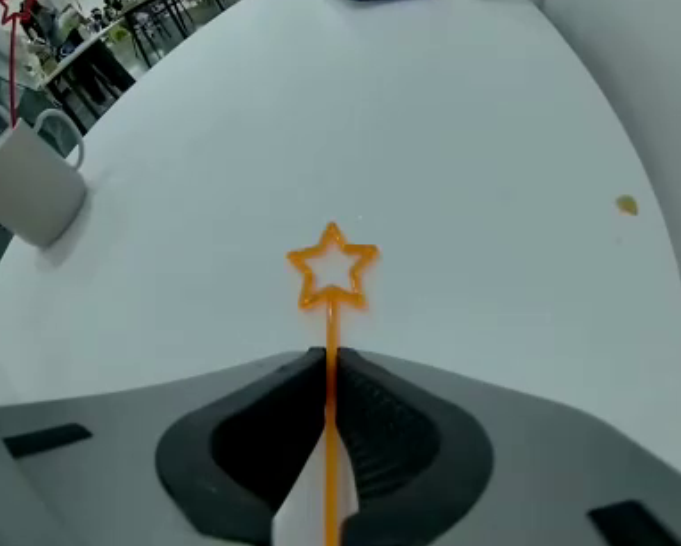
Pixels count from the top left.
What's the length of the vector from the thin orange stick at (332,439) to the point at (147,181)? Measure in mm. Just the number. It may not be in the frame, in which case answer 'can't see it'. 222
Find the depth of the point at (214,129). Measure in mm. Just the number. 191
